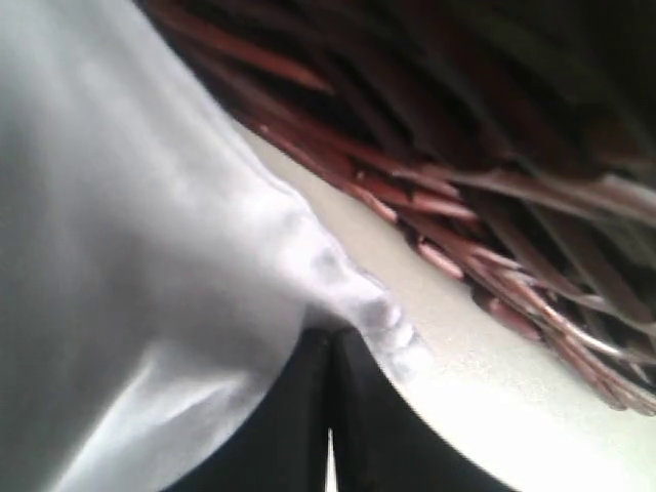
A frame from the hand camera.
The distance between the lens and the sleeve at pixel (x=297, y=246) is 0.117 meters.
In this photo, of pixel (x=69, y=142) and pixel (x=240, y=322), the more distant one is pixel (x=240, y=322).
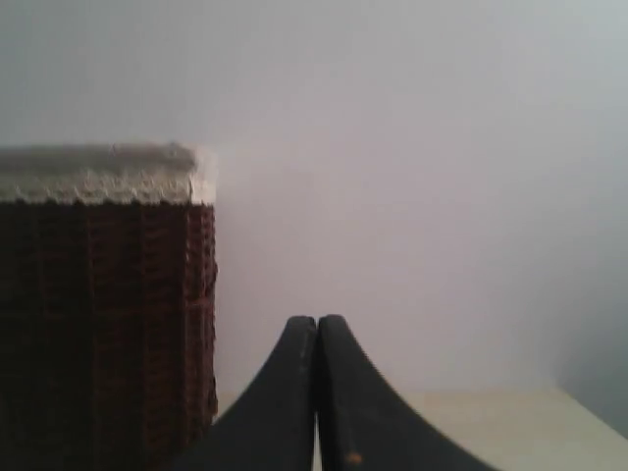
The distance between the lens and the wicker basket at pixel (x=98, y=325) is 0.447 meters.
In this photo, of pixel (x=607, y=73) and pixel (x=302, y=420), the more distant one is pixel (x=607, y=73).
